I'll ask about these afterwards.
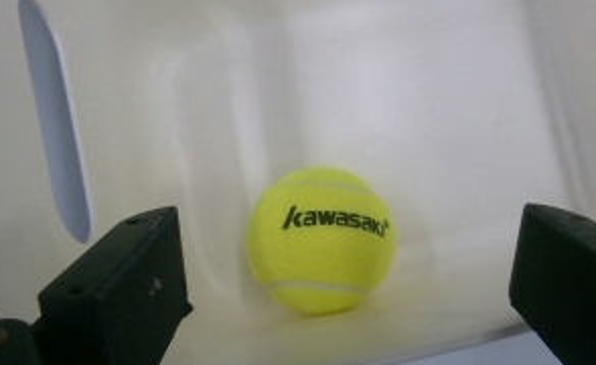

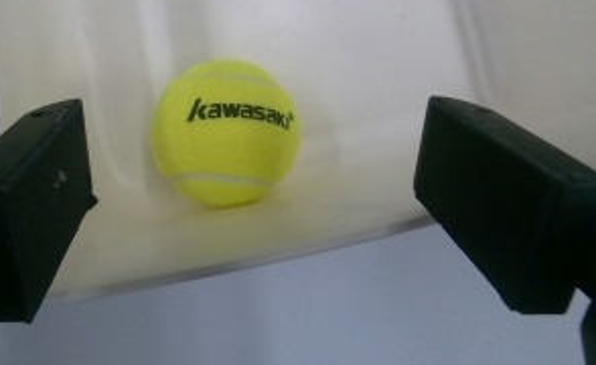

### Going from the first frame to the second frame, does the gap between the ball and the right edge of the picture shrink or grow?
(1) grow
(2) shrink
(1) grow

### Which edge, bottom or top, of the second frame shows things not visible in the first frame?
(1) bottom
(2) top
(1) bottom

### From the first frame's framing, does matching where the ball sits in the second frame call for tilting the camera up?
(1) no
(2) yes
(1) no

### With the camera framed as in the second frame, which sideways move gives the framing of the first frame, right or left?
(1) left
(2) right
(1) left

